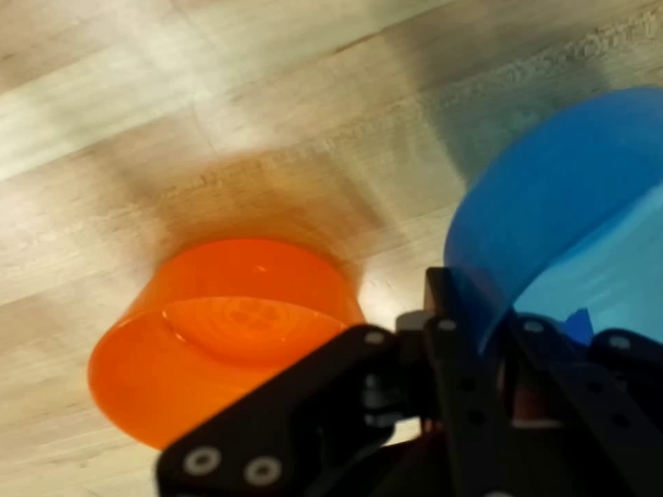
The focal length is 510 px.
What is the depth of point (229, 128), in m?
0.184
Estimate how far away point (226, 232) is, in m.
0.214
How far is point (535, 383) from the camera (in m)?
0.111
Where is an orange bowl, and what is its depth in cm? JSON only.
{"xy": [242, 290], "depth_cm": 18.3}
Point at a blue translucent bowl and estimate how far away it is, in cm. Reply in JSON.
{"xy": [592, 208], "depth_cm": 12.0}
